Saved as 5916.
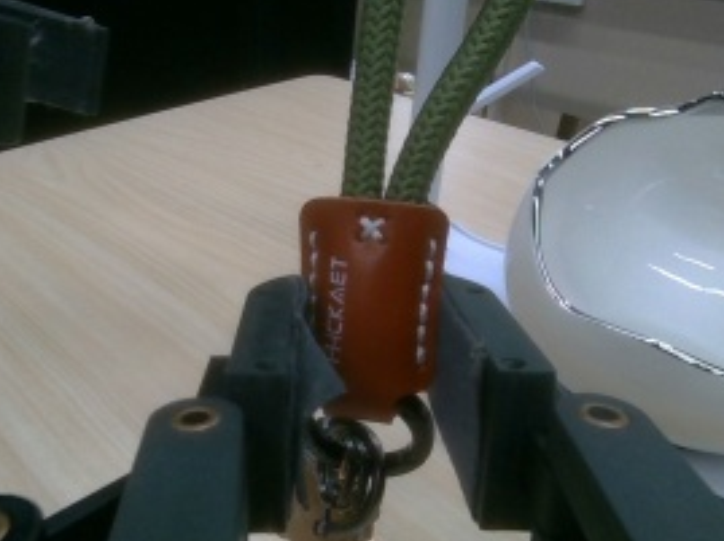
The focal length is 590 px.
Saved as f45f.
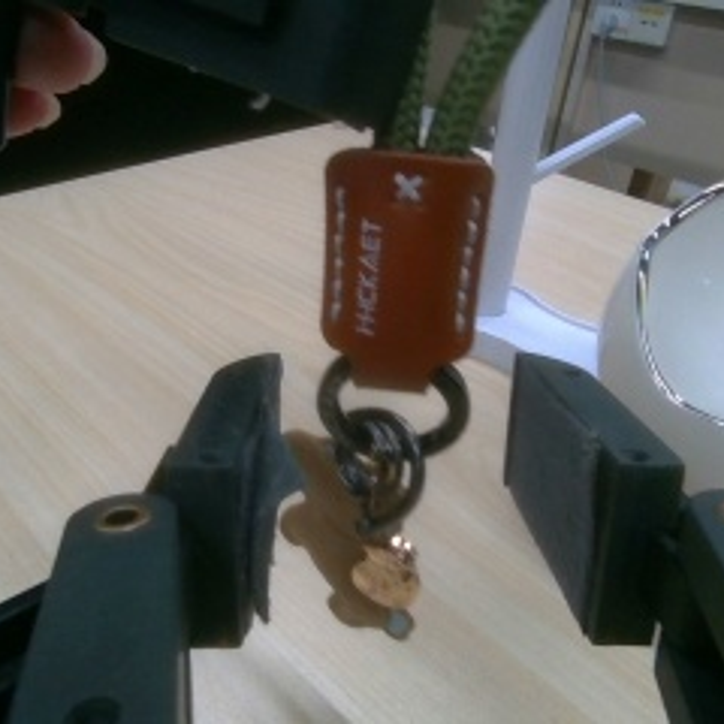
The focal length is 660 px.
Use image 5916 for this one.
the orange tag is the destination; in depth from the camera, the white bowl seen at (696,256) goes closer
